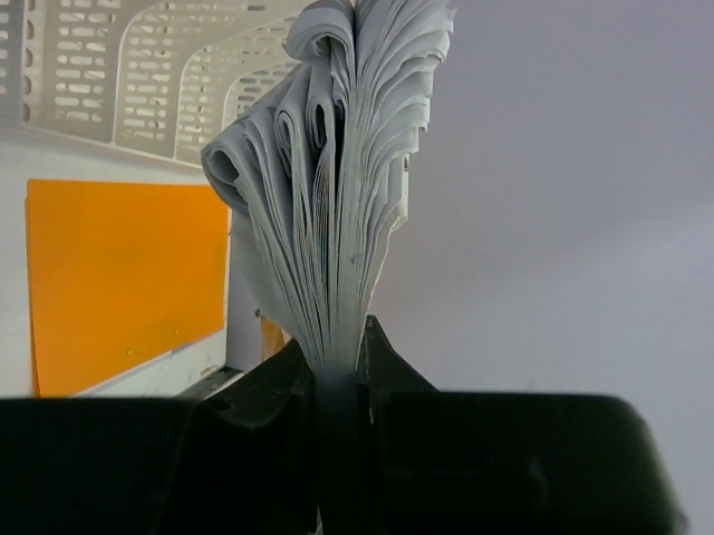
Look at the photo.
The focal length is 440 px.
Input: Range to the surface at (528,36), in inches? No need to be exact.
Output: 24 inches.
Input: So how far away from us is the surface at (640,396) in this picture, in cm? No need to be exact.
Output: 62 centimetres.
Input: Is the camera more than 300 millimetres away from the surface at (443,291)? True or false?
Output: True.
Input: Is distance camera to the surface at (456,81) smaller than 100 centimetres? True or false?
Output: True.
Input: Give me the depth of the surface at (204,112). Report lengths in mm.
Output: 512 millimetres.
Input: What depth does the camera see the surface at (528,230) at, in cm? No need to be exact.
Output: 63 centimetres.
